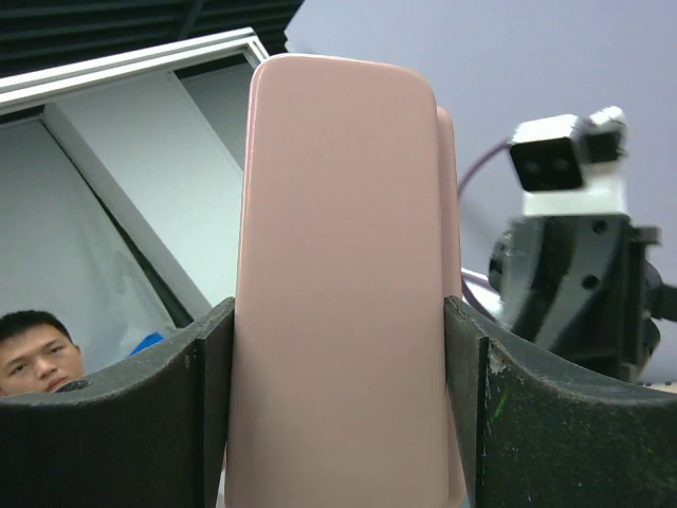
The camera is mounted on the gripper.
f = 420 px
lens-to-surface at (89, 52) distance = 236 cm
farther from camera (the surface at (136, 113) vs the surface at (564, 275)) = the surface at (136, 113)
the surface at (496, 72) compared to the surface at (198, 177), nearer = the surface at (496, 72)
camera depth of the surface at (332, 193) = 14 cm
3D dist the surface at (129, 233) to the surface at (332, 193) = 295 cm
